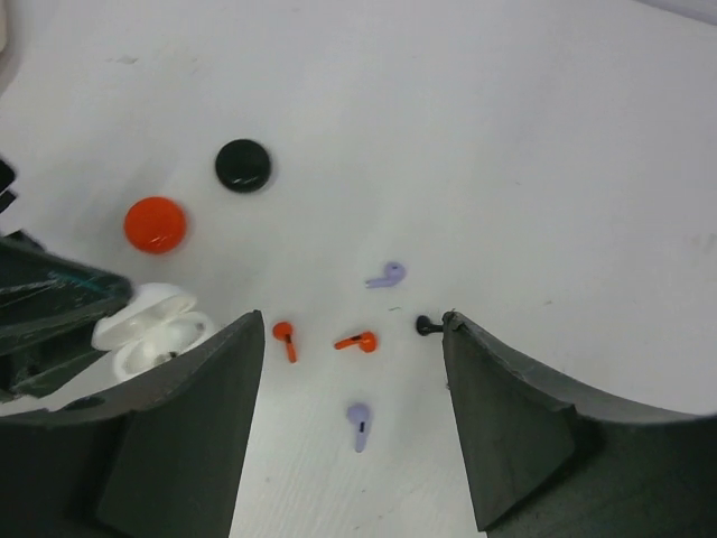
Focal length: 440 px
Prompt: Where along the depth axis is the surface at (608, 100), counting from the camera in millimeters? Format: JSON
Response: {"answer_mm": 406}

Prompt: What's the z-distance of the surface at (371, 224) from the camera in millimeters? Format: JSON
Response: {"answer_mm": 373}

Prompt: How far from the camera would you say the surface at (345, 435) is in millimeters? Format: JSON
Response: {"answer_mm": 327}

Prompt: how far away is the surface at (333, 108) from the camera in this shot
(Unit: millimeters) Format: JSON
Response: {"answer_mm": 404}

